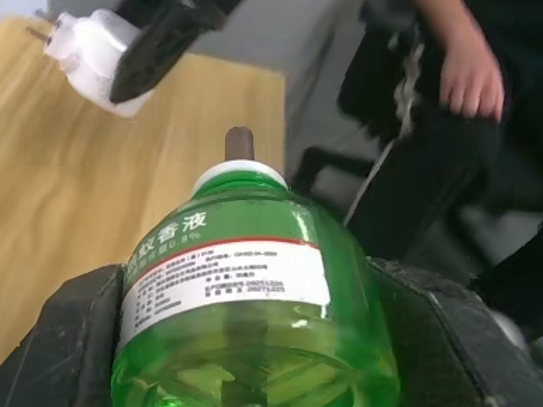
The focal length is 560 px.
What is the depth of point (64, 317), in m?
0.075
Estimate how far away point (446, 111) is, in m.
0.898
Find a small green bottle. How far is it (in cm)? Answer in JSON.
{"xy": [253, 366], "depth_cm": 7.1}
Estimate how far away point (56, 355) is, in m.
0.068
